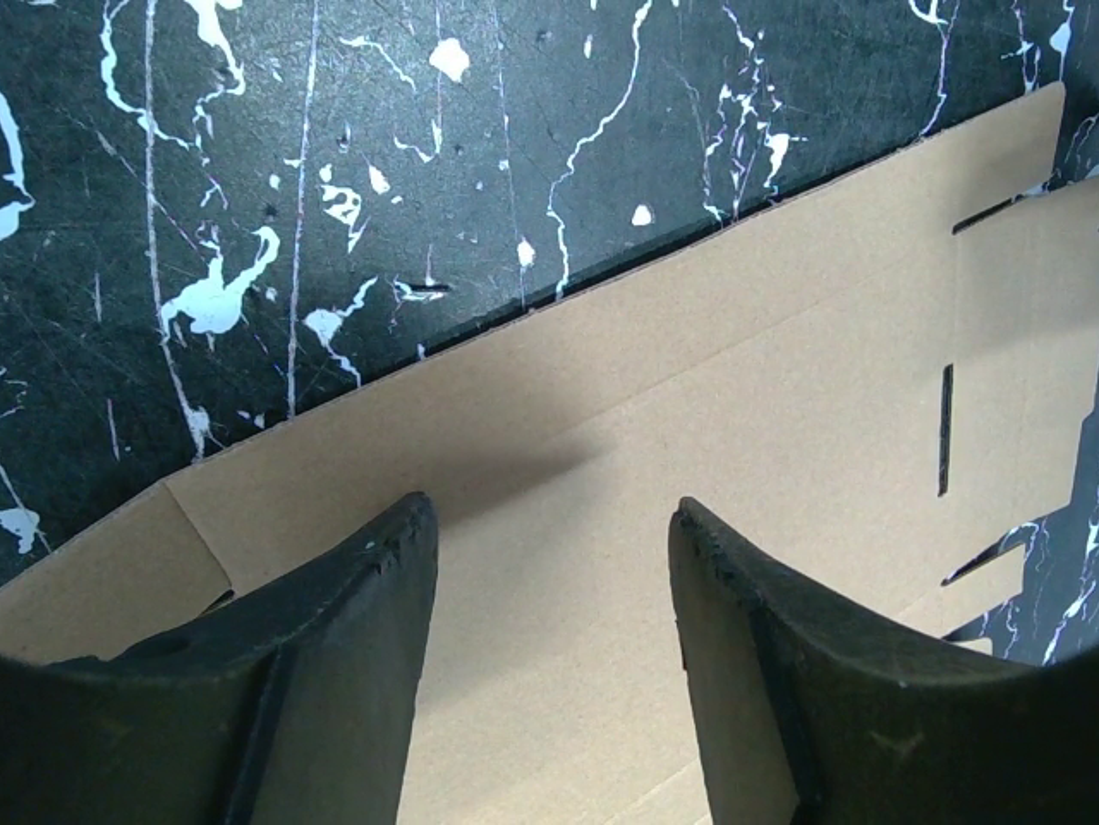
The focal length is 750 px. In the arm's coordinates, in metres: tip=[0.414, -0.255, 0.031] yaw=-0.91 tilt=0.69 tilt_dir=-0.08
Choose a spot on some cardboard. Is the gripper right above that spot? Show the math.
Cardboard: pixel (727, 382)
Going straight down, the gripper lands at: (520, 483)
Gap right in the image ≈ 0.055 m
Gap up in the image ≈ 0.014 m
Image right, in the arm's axes = (cos(yaw), sin(yaw)) = (cos(-0.91), sin(-0.91)) = (0.614, -0.790)
Image up, in the arm's axes = (-sin(yaw), cos(yaw)) = (0.790, 0.614)
Move = gap right × image right + gap up × image up = 0.055 × (0.614, -0.790) + 0.014 × (0.790, 0.614) = (0.045, -0.035) m
New position = tip + move = (0.414, -0.255) + (0.045, -0.035) = (0.459, -0.290) m
Length of the move = √(0.045² + (-0.035)²) = 0.057 m
Lined up (within 0.02 m)? 0.057 ≥ 0.02, so no
